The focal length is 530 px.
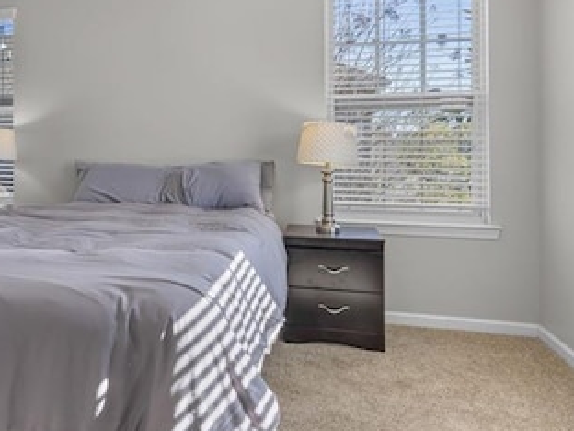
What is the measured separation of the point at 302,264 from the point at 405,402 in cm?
88

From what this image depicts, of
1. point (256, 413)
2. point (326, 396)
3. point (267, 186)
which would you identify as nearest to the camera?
point (256, 413)

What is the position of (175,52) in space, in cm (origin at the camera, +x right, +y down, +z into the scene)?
(-77, -113, 355)

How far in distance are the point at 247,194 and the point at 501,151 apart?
4.94ft

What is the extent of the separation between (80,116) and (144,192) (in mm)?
979

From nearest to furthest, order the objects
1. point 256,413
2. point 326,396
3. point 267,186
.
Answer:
1. point 256,413
2. point 326,396
3. point 267,186

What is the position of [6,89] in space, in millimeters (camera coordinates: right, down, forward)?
(-2192, -978, 3772)

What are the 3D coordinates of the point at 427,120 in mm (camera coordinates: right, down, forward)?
(826, -596, 3495)

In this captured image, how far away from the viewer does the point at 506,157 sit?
3450 mm

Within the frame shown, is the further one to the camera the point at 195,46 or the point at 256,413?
the point at 195,46

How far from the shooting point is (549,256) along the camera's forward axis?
11.0 ft

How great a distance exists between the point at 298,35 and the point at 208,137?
89cm

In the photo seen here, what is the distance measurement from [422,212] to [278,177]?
89cm

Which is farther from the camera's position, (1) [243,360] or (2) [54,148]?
(2) [54,148]

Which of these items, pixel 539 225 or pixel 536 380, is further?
pixel 539 225

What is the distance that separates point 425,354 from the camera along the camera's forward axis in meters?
3.11

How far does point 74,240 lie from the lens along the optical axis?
2.01 metres

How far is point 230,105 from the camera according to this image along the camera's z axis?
3.54m

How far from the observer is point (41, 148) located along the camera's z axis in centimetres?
372

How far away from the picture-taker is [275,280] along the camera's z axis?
2.47 meters

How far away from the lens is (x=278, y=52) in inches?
137

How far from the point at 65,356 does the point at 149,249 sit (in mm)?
658

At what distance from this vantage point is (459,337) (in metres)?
3.42
